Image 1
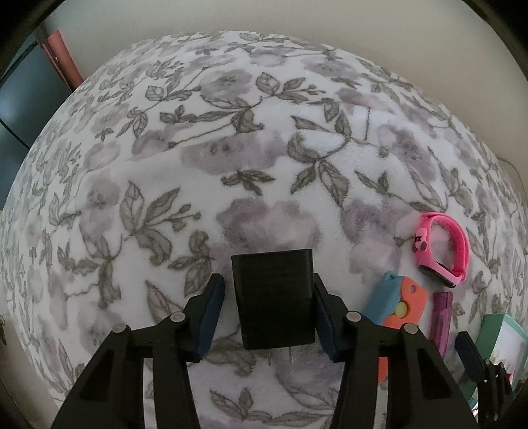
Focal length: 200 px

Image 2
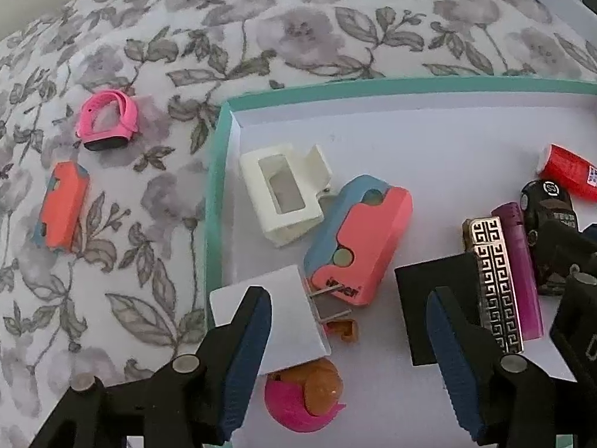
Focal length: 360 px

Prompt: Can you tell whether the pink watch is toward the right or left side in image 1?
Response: right

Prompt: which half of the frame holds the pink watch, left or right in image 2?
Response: left

